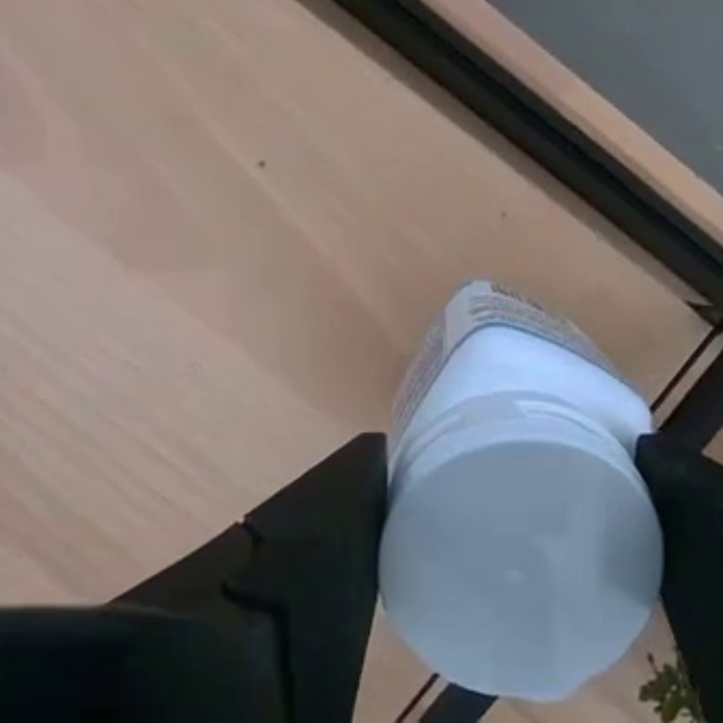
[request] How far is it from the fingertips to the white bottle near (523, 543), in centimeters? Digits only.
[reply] 2.2
